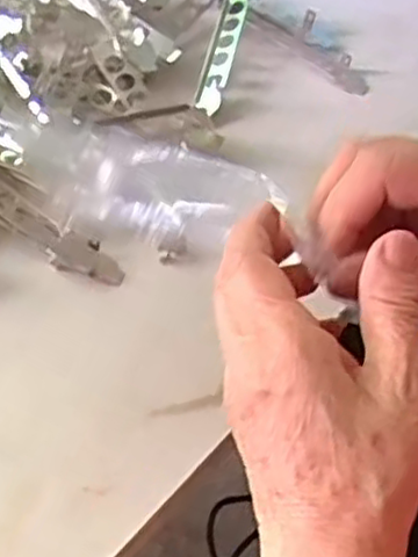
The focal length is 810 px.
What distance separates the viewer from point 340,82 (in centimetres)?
56.1

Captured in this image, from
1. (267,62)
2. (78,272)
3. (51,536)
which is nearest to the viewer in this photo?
(51,536)

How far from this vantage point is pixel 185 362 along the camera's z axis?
0.432m

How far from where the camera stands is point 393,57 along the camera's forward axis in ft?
2.001

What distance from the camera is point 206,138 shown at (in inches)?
20.06

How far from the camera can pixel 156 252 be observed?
18.45 inches

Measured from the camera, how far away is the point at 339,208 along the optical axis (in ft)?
1.078

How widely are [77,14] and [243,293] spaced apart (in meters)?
0.341

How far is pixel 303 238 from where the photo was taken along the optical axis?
1.142ft

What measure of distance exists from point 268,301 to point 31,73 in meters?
0.313

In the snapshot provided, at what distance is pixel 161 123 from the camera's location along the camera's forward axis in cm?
50.8

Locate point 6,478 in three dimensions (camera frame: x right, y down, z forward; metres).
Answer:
(-0.098, 0.097, 0.396)

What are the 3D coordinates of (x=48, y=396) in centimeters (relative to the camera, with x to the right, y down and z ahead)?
(-8.2, 6.1, 41.9)

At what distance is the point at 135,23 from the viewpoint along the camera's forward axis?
0.568 meters

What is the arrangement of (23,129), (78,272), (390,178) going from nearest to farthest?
1. (390,178)
2. (78,272)
3. (23,129)

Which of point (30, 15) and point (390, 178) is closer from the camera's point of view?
point (390, 178)

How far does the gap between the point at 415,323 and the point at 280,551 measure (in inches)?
3.82

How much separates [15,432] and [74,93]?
225 millimetres

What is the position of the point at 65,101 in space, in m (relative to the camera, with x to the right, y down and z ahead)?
(-0.086, -0.107, 0.518)

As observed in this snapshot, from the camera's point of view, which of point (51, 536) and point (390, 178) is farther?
point (51, 536)

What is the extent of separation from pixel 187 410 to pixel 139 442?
1.15 inches

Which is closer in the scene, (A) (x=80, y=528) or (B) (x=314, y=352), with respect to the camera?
(B) (x=314, y=352)

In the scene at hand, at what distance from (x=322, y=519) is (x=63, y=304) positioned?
0.226 meters
